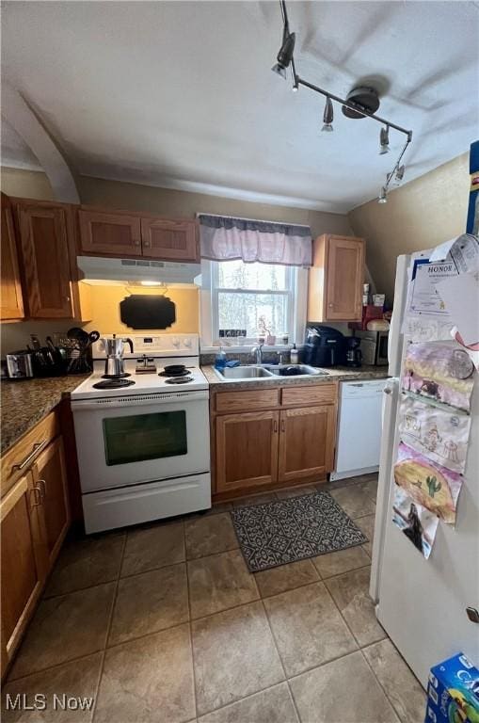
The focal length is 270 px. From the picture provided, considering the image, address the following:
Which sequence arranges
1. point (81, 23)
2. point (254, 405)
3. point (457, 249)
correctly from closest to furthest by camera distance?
point (457, 249) < point (81, 23) < point (254, 405)

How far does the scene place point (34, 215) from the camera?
180 centimetres

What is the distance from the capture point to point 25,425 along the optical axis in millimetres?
1181

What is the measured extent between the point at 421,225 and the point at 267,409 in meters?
1.95

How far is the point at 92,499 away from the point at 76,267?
1560mm

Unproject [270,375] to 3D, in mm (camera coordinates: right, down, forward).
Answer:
(274, 121, 2410)

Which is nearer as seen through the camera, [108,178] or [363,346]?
[108,178]

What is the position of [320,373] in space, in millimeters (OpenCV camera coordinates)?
(689, 100, 2322)

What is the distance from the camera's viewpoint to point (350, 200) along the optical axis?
2566 mm

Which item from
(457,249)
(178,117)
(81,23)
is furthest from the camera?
(178,117)

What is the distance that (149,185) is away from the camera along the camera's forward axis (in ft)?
7.47

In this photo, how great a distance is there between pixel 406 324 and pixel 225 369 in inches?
62.4

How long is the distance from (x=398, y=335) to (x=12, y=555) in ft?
5.92

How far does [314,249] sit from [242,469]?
6.96 feet

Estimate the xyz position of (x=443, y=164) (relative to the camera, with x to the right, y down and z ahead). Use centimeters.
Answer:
(140, -136, 188)

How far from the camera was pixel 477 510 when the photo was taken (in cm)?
83

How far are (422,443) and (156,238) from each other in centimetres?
202

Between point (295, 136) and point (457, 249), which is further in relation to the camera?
point (295, 136)

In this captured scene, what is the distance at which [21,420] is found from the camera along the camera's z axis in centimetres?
121

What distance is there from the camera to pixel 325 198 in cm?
254

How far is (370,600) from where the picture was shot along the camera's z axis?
1.41 metres

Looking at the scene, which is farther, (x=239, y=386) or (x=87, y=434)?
(x=239, y=386)

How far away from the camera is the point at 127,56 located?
116cm
